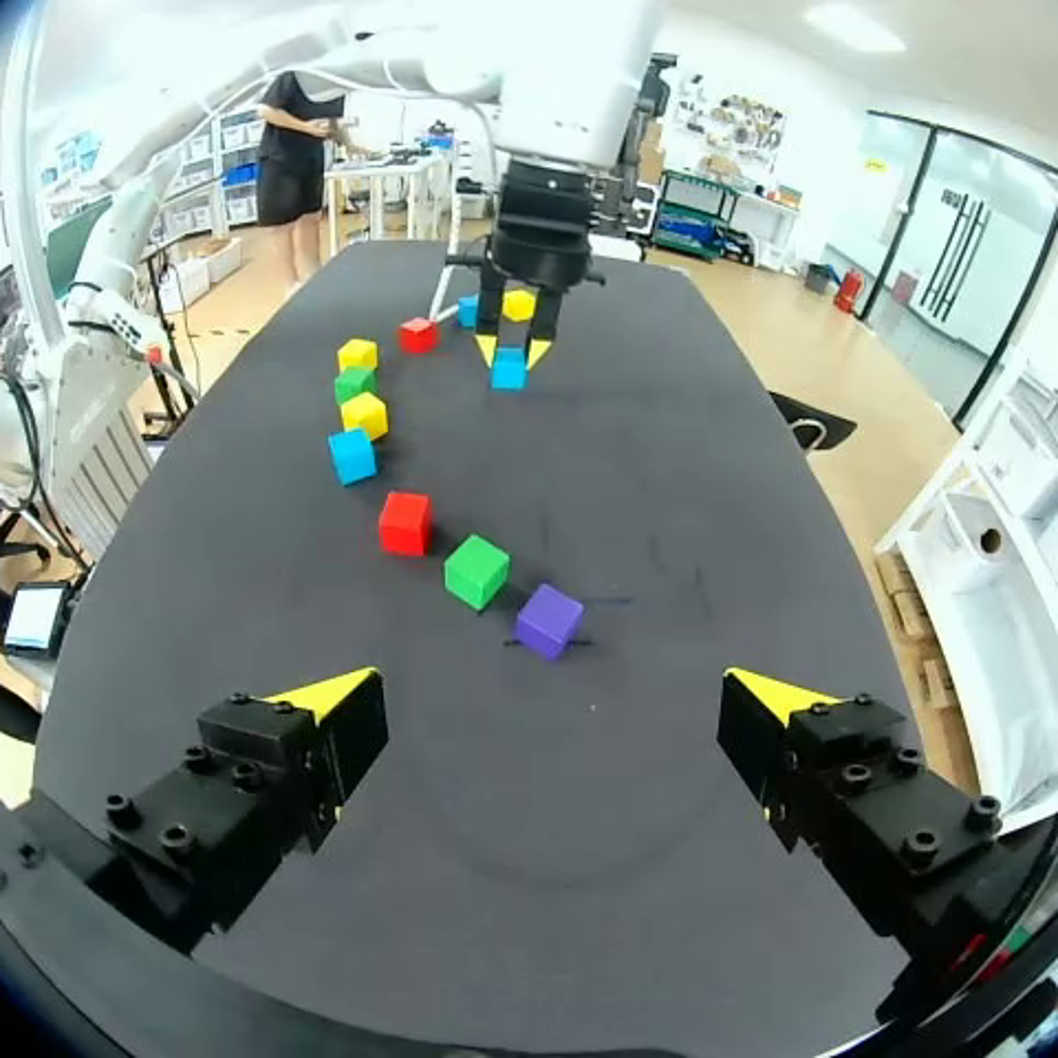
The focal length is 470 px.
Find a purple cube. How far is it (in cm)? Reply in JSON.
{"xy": [545, 620], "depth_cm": 26.3}
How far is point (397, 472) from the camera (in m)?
0.36
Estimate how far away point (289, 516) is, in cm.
31.4
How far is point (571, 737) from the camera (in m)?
0.25
